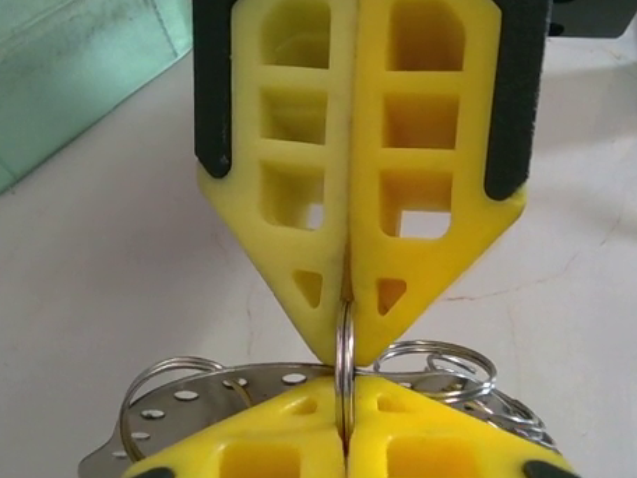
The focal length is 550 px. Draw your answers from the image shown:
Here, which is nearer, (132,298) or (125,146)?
(132,298)

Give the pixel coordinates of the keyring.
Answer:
(344,341)

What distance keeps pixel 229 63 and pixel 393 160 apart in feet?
0.095

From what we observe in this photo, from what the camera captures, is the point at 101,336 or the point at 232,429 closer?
the point at 232,429

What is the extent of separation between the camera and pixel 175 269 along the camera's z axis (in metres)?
0.320

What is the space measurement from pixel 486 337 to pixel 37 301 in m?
0.247

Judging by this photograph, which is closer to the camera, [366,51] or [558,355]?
[366,51]

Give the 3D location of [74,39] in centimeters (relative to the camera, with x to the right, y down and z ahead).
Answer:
(-16.6, -13.6, 37.0)

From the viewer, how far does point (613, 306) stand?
265 mm

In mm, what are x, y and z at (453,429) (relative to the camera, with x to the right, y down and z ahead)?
(18, 25, 74)

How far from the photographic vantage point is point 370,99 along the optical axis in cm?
7.8

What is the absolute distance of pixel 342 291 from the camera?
87 mm

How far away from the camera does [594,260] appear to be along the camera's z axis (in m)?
0.282

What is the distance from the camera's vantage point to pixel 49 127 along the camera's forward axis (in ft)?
1.255

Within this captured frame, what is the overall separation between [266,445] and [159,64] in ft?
1.368

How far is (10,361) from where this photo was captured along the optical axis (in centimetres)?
29.8

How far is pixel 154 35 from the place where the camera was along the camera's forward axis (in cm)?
42.0

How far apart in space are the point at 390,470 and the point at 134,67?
0.412 metres
